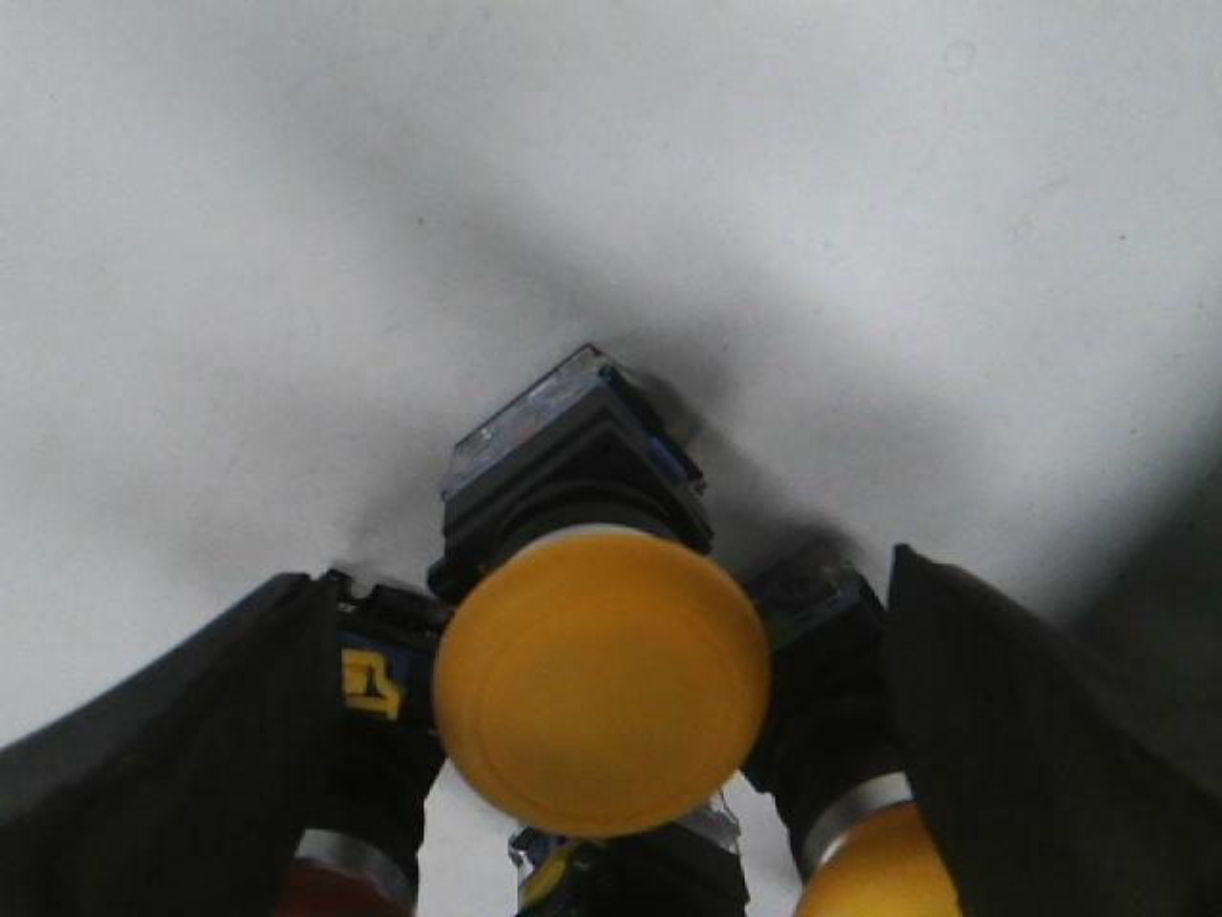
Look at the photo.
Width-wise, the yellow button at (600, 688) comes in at 38 mm.
